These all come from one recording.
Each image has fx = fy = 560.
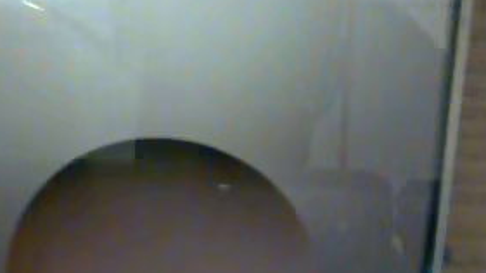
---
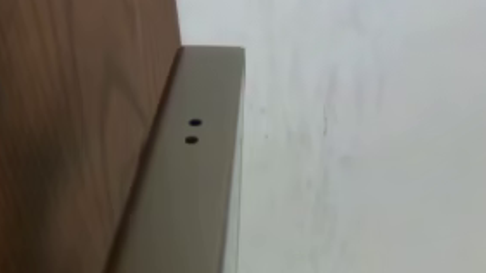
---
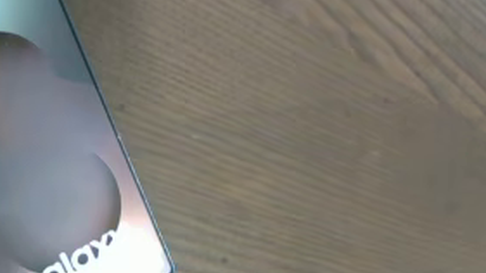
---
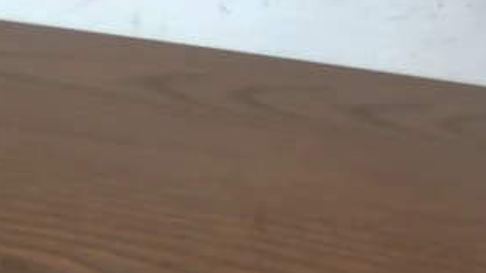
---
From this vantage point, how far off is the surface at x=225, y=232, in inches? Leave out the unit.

14.4

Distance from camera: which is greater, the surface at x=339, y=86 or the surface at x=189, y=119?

surface at x=339, y=86

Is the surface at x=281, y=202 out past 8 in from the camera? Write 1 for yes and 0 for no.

1

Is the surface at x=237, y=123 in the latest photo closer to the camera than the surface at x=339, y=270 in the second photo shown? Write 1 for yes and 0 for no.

1

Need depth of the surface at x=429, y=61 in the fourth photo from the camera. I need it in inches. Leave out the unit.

25.1

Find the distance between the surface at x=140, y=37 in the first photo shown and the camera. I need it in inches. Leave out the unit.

2.8

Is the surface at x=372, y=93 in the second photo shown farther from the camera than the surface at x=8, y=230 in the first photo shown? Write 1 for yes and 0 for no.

1

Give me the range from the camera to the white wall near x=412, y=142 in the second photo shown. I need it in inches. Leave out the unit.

18.8

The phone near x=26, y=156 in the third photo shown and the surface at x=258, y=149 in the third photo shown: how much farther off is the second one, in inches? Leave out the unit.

3.6

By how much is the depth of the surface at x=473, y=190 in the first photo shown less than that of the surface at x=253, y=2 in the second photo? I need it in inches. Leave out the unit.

14.6

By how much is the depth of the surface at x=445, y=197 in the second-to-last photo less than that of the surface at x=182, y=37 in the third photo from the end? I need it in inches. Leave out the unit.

2.9

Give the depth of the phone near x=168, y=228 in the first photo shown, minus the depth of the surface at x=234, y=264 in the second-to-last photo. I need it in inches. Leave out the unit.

-8.9

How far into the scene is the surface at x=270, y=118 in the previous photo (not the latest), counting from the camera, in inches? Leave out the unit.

12.7

